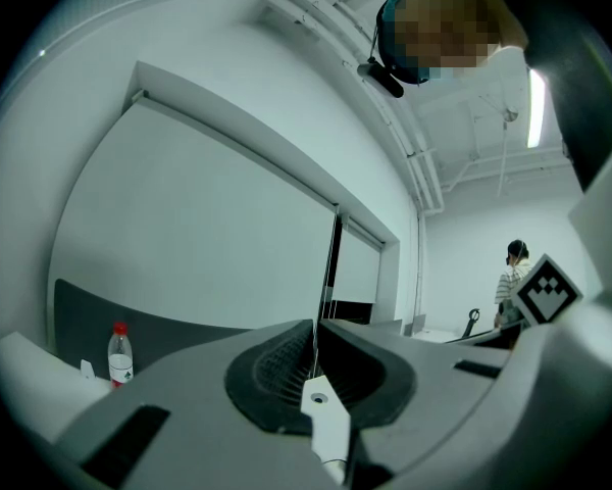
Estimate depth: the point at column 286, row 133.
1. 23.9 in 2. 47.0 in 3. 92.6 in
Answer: 1.
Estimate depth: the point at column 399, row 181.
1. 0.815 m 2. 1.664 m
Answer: 2.
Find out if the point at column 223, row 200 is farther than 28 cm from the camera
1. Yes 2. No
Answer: 1.
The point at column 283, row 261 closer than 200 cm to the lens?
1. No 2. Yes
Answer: 2.
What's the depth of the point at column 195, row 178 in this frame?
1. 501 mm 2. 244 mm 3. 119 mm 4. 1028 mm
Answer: 1.
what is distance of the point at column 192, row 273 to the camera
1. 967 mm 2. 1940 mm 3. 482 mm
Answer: 3.
